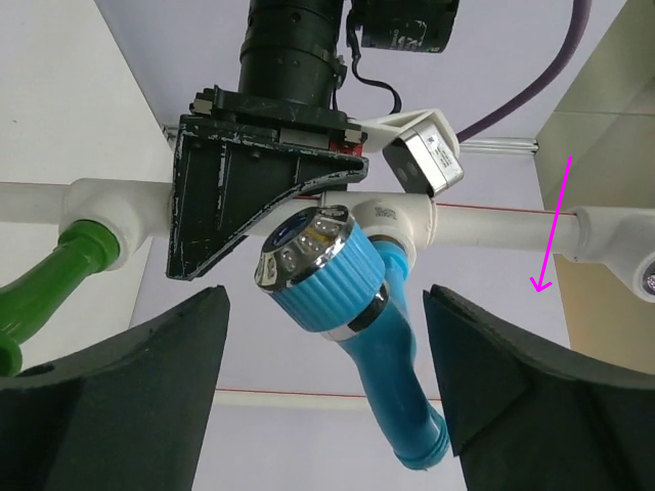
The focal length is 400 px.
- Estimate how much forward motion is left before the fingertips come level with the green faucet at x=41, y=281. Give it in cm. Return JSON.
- {"answer_cm": 1.7}
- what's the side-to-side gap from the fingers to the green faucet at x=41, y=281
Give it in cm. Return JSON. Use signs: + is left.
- {"left_cm": 12.3}
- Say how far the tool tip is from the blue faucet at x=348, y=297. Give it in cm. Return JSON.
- {"answer_cm": 2.5}
